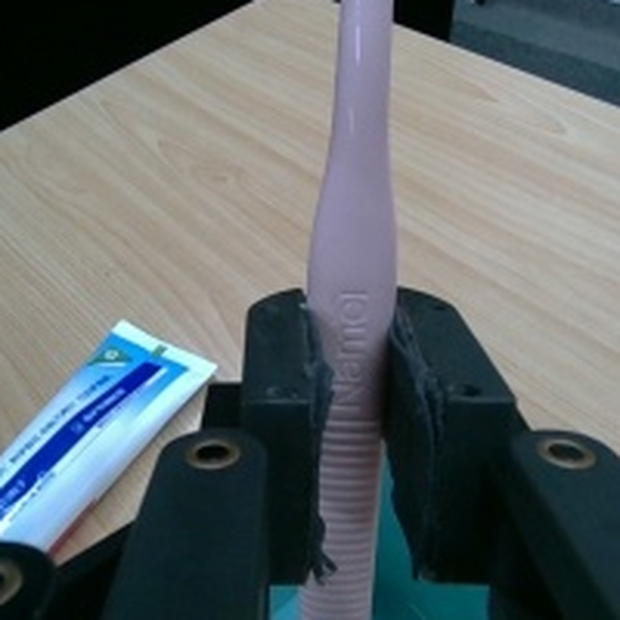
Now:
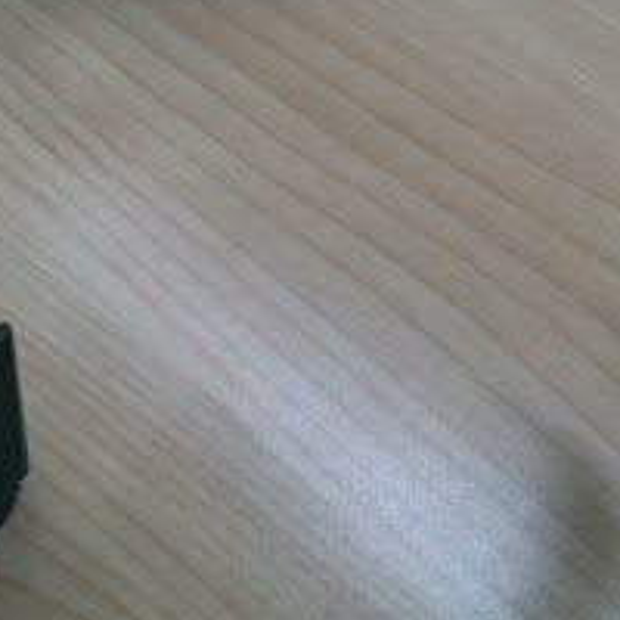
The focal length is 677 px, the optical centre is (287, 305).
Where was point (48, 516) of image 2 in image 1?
out of view
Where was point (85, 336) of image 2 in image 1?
out of view
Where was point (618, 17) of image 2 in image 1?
out of view
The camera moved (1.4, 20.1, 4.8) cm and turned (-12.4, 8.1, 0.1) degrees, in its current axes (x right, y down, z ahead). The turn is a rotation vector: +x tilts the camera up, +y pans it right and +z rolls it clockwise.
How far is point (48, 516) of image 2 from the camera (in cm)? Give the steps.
In image 1: out of view, so can't triangulate
Estimated depth ≈ 11.0 cm
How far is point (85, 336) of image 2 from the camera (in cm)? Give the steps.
In image 1: out of view, so can't triangulate
Estimated depth ≈ 12.5 cm
